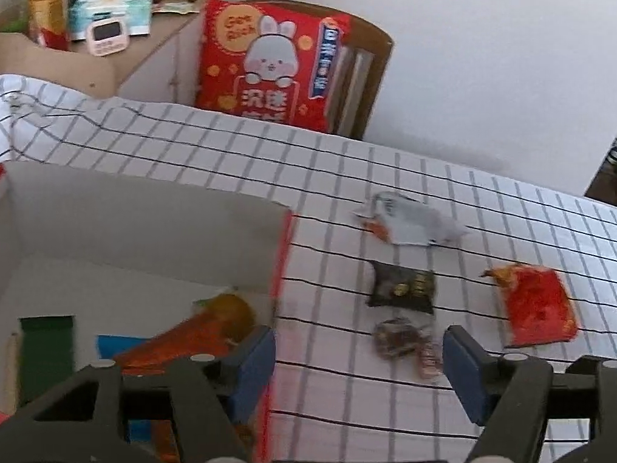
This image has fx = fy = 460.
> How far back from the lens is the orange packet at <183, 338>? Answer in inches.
11.5 inches.
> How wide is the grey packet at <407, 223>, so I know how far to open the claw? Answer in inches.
2.1 inches.
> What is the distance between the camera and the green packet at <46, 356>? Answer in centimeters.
29.8 centimeters.
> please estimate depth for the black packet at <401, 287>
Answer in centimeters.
43.1 centimeters.
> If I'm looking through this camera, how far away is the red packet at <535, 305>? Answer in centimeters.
41.7 centimeters.
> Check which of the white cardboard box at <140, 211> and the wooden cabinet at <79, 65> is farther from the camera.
The wooden cabinet.
